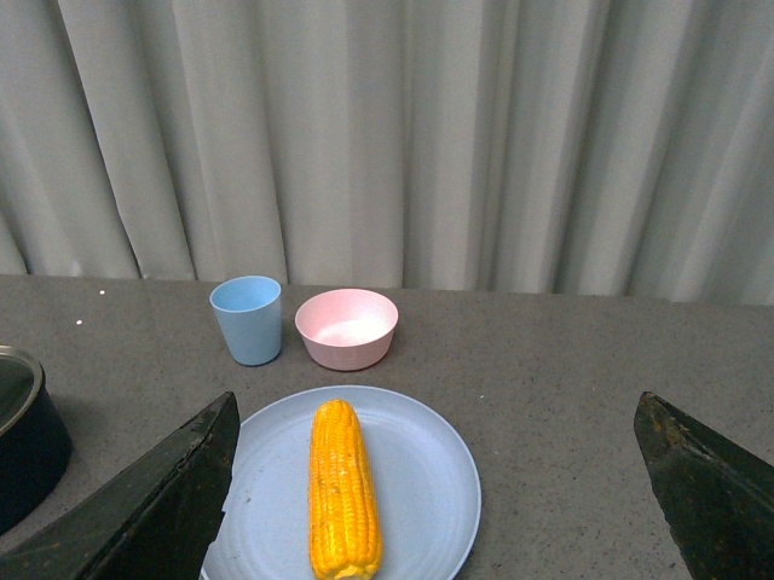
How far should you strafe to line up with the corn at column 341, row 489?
left: 4.2 cm
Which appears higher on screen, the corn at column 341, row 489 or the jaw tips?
the jaw tips
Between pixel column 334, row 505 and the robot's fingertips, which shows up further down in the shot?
pixel column 334, row 505
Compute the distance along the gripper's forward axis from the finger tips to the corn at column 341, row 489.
15.8 cm
